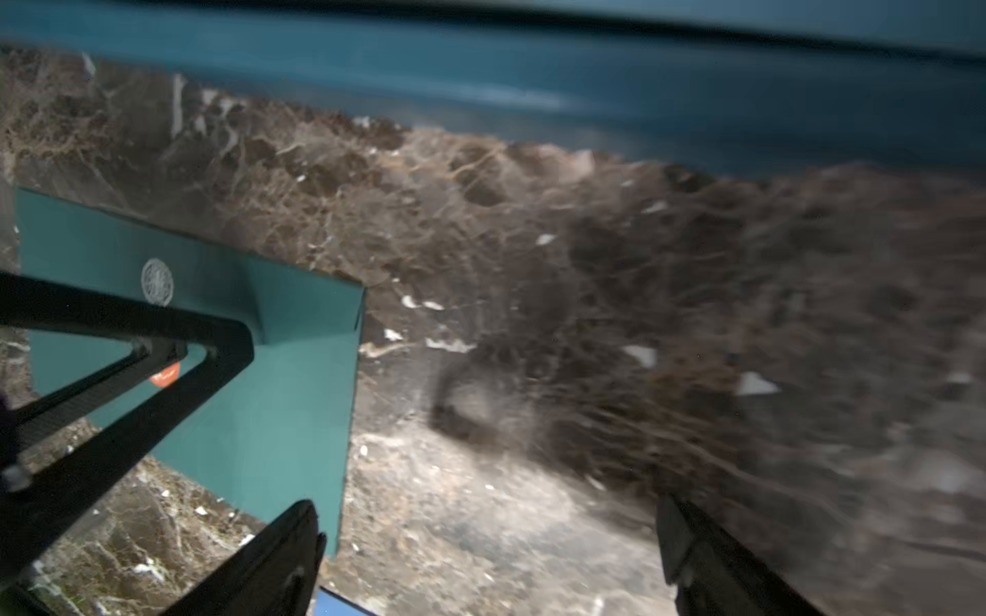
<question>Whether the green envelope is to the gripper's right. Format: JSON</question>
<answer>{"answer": false}</answer>
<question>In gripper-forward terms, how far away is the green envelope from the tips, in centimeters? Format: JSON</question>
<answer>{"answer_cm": 4.8}</answer>
